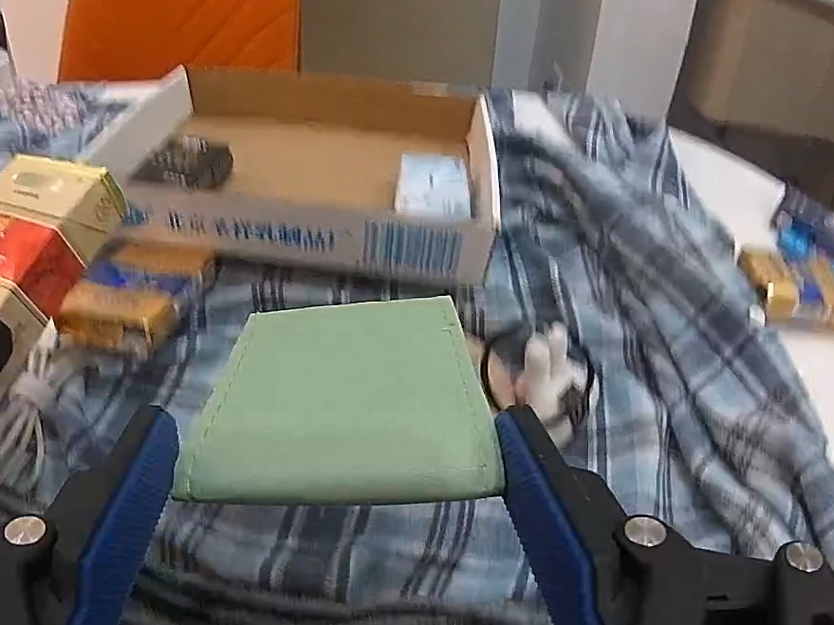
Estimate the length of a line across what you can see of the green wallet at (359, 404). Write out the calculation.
Real size: about 6.5 cm
Edges: (198, 416), (483, 395)
Apparent size = sqrt((483 - 198)^2 + (416 - 395)^2) = 286 px
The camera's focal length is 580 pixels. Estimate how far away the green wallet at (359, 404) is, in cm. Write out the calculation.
Depth = focal length * real size / apparent size = 580 * 6.5 / 286 = 13.2 cm
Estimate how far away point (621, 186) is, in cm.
35.7
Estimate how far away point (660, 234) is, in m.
0.30
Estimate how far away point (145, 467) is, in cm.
9.2
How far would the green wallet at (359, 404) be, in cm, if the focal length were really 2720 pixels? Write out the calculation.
Depth = focal length * real size / apparent size = 2720 * 6.5 / 286 = 61.8 cm
